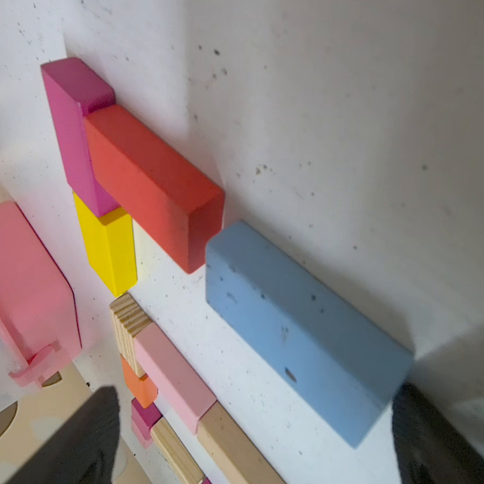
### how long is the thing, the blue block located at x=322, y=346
59 mm

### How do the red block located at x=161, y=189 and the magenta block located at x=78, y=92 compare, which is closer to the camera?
The red block

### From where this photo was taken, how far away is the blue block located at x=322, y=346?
88 mm

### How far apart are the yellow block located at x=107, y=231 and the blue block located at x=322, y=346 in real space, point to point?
126 mm

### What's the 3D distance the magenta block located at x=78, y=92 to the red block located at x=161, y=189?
55 mm

